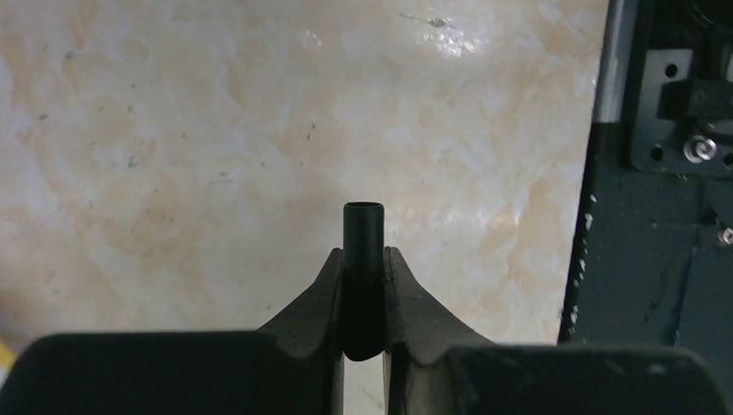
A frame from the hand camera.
The picture puts point x=9, y=258 at a depth of 19.2 cm.
Along the camera's viewing axis, point x=315, y=86 is 19.6 cm out.
From the lens, point x=600, y=257 is about 22.6 cm away.
The distance between the lens and point x=54, y=317 is 19.9 cm.
